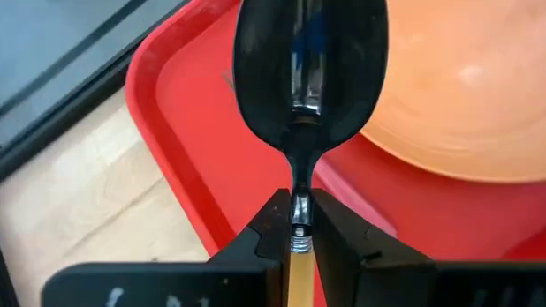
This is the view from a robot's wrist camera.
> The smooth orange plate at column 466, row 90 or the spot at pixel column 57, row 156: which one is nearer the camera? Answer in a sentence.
Out of the smooth orange plate at column 466, row 90 and the spot at pixel column 57, row 156, closest to the camera is the smooth orange plate at column 466, row 90.
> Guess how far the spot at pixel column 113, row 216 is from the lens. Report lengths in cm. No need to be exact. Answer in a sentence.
Seen from the camera, the spot at pixel column 113, row 216 lies at a depth of 28 cm.
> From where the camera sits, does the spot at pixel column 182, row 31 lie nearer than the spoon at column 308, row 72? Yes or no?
No.
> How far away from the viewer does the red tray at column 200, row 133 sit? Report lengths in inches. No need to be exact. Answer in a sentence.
From the viewpoint of this photo, the red tray at column 200, row 133 is 11 in away.
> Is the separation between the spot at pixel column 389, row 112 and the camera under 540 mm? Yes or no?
Yes.
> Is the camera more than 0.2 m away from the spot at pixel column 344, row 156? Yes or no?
Yes.
